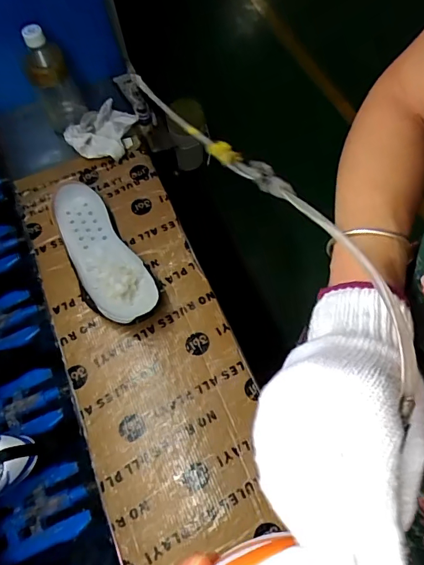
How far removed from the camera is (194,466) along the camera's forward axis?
556 mm

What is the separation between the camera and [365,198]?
322mm

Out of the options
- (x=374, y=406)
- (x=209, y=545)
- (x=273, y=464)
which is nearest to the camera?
(x=374, y=406)

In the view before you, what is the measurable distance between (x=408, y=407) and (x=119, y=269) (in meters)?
0.498

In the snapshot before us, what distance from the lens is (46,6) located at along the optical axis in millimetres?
914

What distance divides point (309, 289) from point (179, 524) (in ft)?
3.751

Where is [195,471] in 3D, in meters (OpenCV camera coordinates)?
(-0.020, 0.234, 0.554)

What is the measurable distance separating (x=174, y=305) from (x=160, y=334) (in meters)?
0.047

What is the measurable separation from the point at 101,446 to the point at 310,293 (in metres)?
1.124

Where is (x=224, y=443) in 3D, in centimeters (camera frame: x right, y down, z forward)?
(1.6, 20.4, 56.6)

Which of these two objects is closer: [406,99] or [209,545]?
[406,99]

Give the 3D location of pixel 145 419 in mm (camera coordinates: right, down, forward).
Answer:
(-87, 179, 584)

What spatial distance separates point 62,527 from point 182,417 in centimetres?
20.3

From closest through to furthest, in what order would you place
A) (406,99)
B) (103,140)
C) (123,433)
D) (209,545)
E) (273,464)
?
1. (273,464)
2. (406,99)
3. (209,545)
4. (123,433)
5. (103,140)

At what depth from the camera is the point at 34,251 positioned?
696 mm

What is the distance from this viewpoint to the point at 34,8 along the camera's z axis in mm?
918

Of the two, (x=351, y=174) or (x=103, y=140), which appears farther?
(x=103, y=140)

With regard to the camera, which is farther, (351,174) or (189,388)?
(189,388)

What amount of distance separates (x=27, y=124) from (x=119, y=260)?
0.337 metres

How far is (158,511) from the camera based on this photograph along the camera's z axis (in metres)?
0.537

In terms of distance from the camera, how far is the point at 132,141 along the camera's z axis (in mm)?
760

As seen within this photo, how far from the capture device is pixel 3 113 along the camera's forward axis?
31.12 inches

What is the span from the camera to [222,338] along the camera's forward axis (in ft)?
2.067
